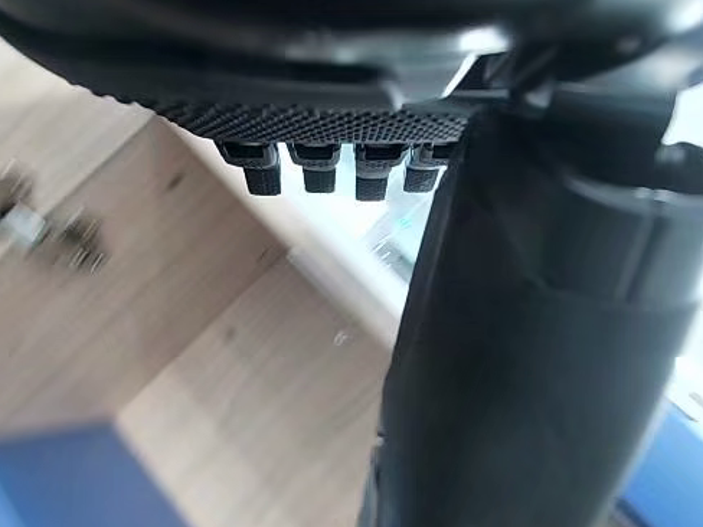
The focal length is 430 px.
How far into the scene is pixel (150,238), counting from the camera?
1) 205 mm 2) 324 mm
2
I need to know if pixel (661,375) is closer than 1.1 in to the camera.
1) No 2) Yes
1
